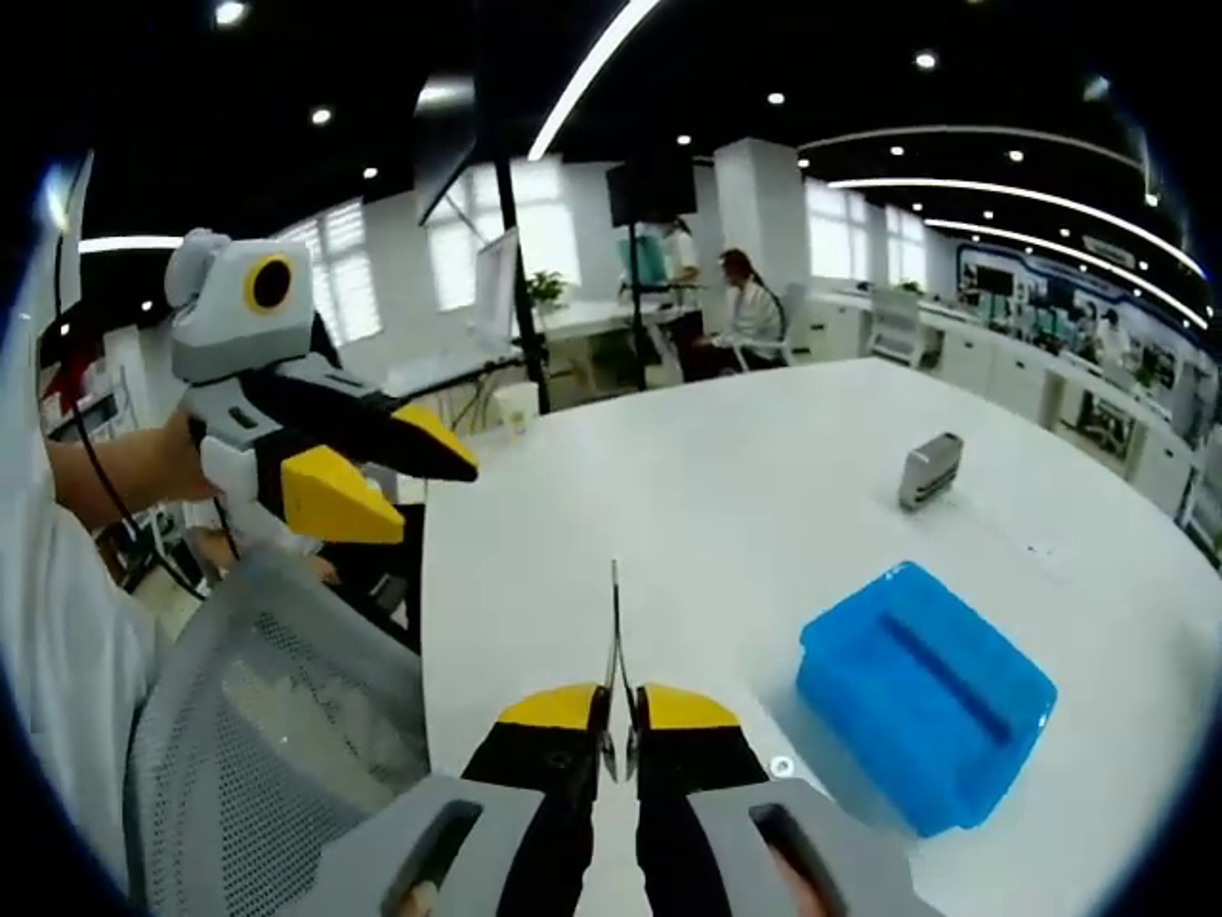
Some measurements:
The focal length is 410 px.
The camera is 24.1cm above the work surface.
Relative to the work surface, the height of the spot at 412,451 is 17.1cm.
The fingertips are 12.4cm off the work surface.
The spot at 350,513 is 19.1cm above the work surface.
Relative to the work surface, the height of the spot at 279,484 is 20.4cm.
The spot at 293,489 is 20.2cm above the work surface.
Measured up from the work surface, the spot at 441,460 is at 16.1cm.
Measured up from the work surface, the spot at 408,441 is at 17.7cm.
